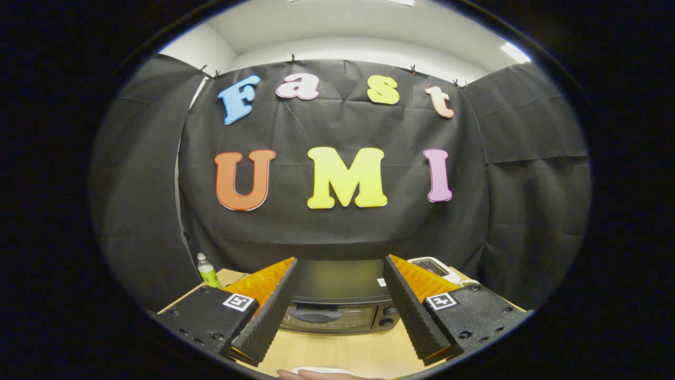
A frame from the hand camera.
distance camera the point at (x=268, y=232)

Somewhere near 65.4 cm.

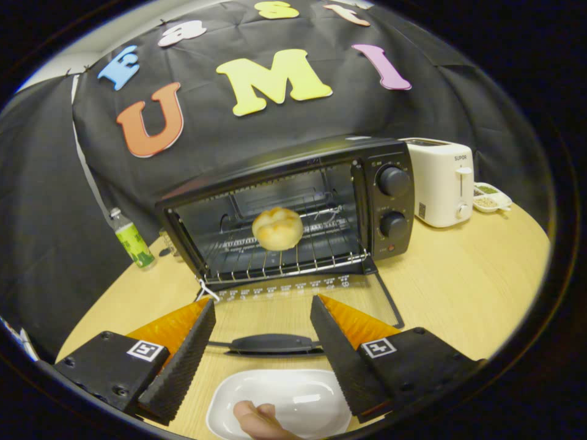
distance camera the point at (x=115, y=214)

Somewhere near 34.6 cm.

